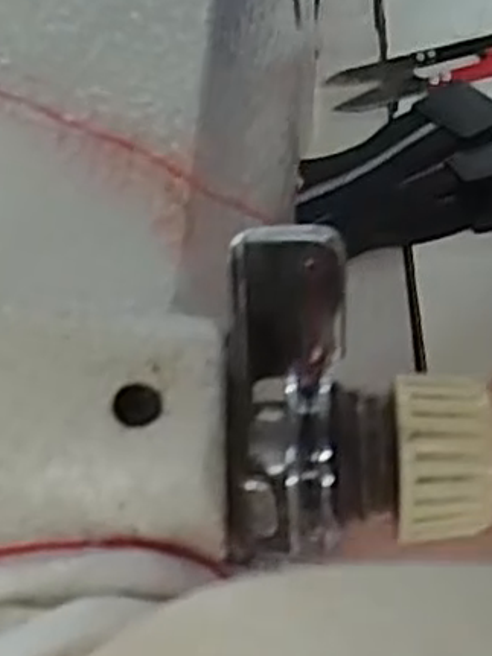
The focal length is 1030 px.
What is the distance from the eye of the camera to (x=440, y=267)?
1.220ft

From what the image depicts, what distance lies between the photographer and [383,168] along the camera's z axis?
15.34 inches

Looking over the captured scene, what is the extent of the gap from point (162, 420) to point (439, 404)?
2.5cm

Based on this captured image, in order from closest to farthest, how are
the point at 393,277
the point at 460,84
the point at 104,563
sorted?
the point at 104,563, the point at 393,277, the point at 460,84

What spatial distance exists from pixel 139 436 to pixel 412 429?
0.024 meters

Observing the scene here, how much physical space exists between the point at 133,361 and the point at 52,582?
0.060 ft

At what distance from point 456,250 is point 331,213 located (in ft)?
0.157

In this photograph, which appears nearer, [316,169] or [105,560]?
[105,560]

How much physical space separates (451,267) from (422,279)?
0.038 feet

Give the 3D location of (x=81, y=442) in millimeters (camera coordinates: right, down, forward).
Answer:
(-12, 9, 79)

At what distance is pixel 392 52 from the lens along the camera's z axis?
1.420 feet

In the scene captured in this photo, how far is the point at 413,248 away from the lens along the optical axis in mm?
370

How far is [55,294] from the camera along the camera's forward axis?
8.7 centimetres

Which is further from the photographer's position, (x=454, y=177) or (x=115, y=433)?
(x=454, y=177)

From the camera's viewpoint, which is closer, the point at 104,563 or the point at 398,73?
the point at 104,563

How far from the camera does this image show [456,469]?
0.086 meters

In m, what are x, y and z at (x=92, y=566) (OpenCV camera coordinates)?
(-0.011, 0.017, 0.075)

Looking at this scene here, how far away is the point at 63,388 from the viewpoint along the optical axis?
0.268 ft

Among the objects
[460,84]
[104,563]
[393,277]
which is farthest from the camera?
[460,84]

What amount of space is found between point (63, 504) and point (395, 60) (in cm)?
37.6

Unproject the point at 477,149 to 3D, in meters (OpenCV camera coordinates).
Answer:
(0.088, -0.068, 0.385)

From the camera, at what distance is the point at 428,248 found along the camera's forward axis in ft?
1.215

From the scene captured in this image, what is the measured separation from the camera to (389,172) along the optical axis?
386 millimetres
